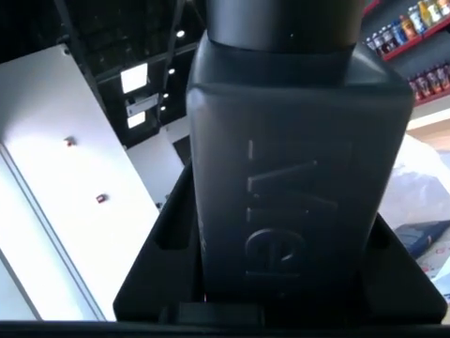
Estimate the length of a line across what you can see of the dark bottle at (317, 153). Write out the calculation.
True span ≈ 3.7 cm
Edge pixels: (192, 153), (397, 153)
Span in the image = 397 − 192 = 205 px
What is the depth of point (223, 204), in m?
0.062
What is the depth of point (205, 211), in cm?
6.4
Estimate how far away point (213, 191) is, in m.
0.061
